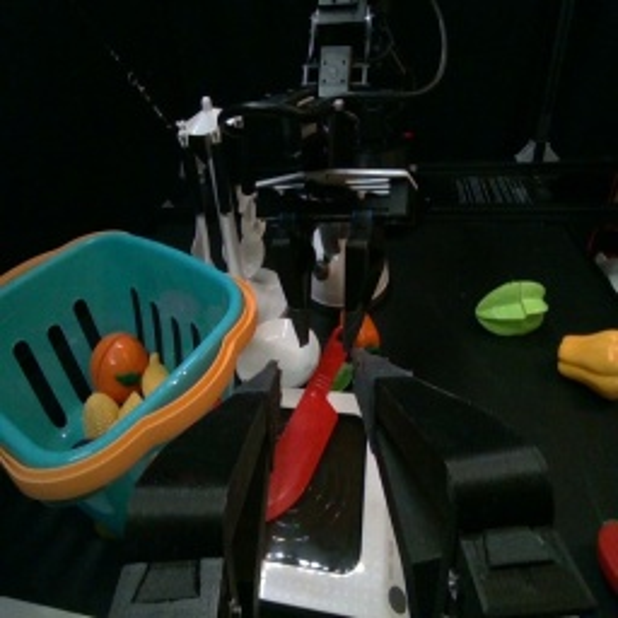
(1) i need the depth for the point at (172, 520)
[mm]
Solution: 69 millimetres
(2) How far is the point at (213, 527) from where the picture was taken? [mm]
Solution: 69 millimetres
(3) Which object lies further away from the lens, the point at (162, 508) or the point at (129, 317)?
Solution: the point at (129, 317)
(4) Using depth, how far is the point at (162, 508) from the point at (129, 317)? [mm]
Solution: 362 millimetres
(5) Distance from camera to the point at (191, 573): does it exceed 29 millimetres?
Solution: yes
(6) depth from camera for the point at (162, 510)
[mm]
Solution: 70 millimetres
(7) Length of the straight line joining the point at (213, 527) and the point at (162, 510)? [mm]
Solution: 10 millimetres
